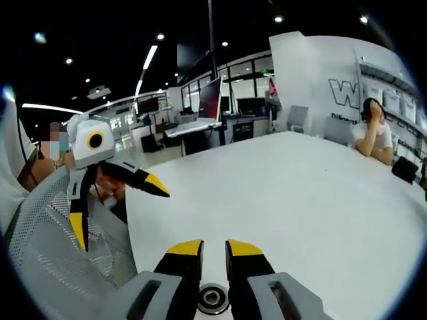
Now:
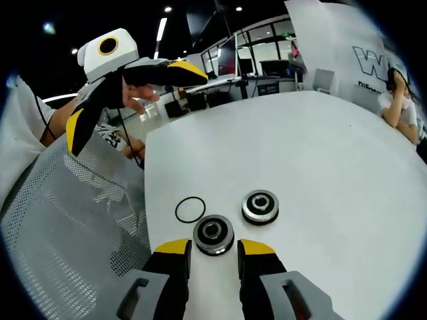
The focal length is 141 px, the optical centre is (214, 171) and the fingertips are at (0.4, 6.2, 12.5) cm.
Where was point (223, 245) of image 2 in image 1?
[222, 308]
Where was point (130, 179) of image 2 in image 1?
[111, 232]
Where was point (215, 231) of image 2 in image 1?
[215, 298]
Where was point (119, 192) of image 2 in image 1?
[103, 247]
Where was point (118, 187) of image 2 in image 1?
[102, 242]
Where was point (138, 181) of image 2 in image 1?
[121, 236]
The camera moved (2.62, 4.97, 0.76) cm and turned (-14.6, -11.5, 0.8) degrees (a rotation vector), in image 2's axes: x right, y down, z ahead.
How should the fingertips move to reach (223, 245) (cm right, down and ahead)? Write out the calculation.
In image 1: (222, 308)
Lens distortion: too large to triangulate
Depth ≈ 12.2 cm
Right of the camera ≈ 0.8 cm
Down from the camera ≈ 7.1 cm
From the fingertips = (right, down, depth) - fingertips = (0.8, 7.1, 12.2) - (0.4, 6.2, 12.5) = (0.4, 0.9, -0.3) cm
Is that point where the fingertips would close? yes
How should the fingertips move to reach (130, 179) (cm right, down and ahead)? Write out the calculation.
In image 1: (111, 232)
Lens distortion: too large to triangulate
Depth ≈ 25.2 cm
Right of the camera ≈ -17.2 cm
Down from the camera ≈ 1.6 cm
From the fingertips = (right, down, depth) - fingertips = (-17.2, 1.6, 25.2) - (0.4, 6.2, 12.5) = (-17.6, -4.6, 12.7) cm
Is that point where the fingertips would close? no
